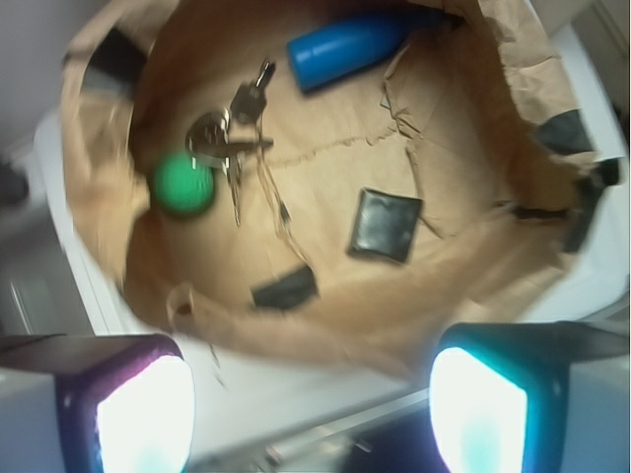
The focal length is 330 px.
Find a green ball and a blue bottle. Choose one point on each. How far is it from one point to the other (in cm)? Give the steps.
Green ball: pixel (182, 189), depth ≈ 21.6 cm
Blue bottle: pixel (349, 44), depth ≈ 22.3 cm
Gap in the image plane ≈ 15.3 cm
Depth gap = 22.3 - 21.6 = 0.7 cm
Total distance = √(gap in the image plane² + depth gap²) = √(15.3² + 0.7²) = 15.3 cm
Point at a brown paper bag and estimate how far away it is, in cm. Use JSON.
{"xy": [471, 86], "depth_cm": 23.4}
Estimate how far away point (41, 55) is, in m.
0.25
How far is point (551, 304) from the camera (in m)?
0.24
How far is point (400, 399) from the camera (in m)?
0.25
